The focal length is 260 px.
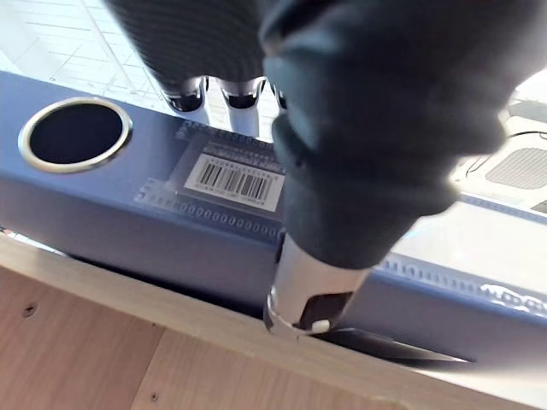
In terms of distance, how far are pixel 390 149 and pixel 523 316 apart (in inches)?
3.58

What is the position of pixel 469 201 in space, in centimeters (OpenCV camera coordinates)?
(8.0, -0.5, 11.0)

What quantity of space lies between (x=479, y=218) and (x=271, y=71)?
0.332ft

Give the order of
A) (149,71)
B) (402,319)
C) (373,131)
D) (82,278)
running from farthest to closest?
(82,278) > (402,319) > (149,71) > (373,131)

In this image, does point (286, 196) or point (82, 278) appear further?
point (82, 278)

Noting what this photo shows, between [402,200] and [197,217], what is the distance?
0.240 feet

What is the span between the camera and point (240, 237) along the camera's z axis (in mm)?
95

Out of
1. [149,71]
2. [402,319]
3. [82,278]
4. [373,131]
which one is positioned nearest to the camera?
[373,131]

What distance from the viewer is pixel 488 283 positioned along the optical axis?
94mm

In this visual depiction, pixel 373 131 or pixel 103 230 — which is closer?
pixel 373 131

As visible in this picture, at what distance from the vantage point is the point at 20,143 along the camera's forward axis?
0.108m

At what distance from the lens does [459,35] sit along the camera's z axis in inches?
1.45

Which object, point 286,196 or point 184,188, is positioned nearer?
point 286,196

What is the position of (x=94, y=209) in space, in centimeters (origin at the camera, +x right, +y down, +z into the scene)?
(-7.6, -0.1, 10.6)

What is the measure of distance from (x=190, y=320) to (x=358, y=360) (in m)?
0.084

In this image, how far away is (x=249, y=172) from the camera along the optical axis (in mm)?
109

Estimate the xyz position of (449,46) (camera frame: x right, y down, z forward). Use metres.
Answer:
(0.025, -0.024, 0.038)

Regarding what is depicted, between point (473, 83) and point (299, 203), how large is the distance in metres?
0.038

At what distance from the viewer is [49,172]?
0.106m

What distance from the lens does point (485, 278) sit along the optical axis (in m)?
0.095

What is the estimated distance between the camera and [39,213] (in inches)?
4.86

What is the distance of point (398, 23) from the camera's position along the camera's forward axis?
0.036m

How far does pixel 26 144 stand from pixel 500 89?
0.518ft
